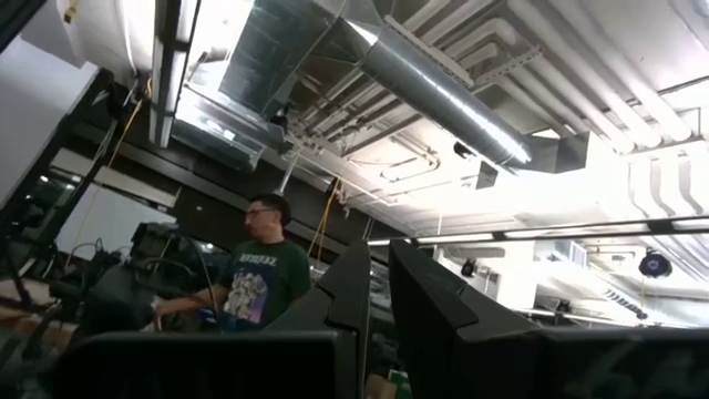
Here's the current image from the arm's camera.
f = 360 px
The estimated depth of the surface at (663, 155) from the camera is two hundred forty-nine centimetres.
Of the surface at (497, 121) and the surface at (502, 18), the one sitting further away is the surface at (497, 121).
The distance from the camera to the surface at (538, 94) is two hundred thirty-seven centimetres.
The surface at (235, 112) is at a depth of three hundred forty-seven centimetres.
